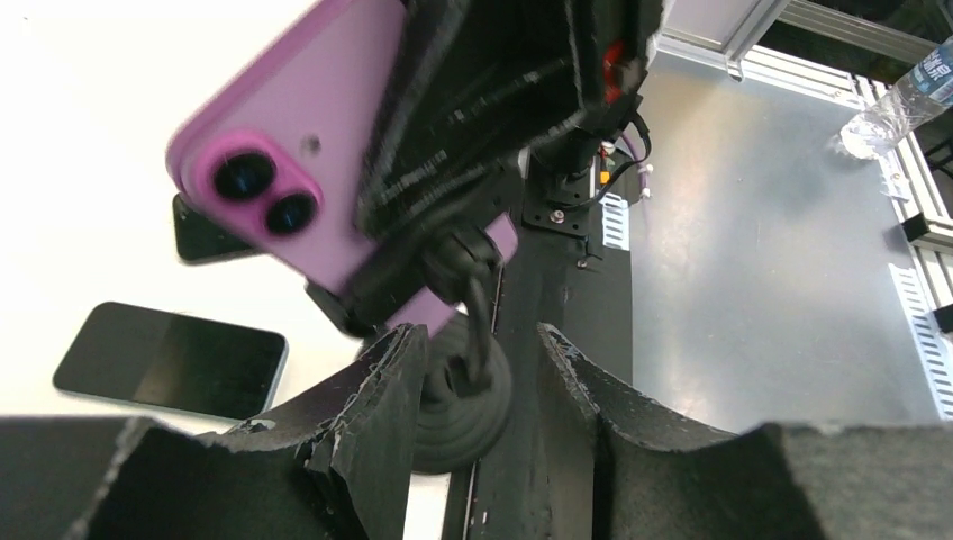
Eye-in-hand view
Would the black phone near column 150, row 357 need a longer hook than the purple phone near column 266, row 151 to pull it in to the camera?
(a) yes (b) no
(a) yes
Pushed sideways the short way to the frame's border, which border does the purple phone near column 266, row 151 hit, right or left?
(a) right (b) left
(b) left
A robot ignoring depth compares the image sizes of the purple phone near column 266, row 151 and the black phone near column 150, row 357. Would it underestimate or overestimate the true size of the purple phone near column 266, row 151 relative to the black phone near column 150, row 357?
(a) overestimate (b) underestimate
(a) overestimate
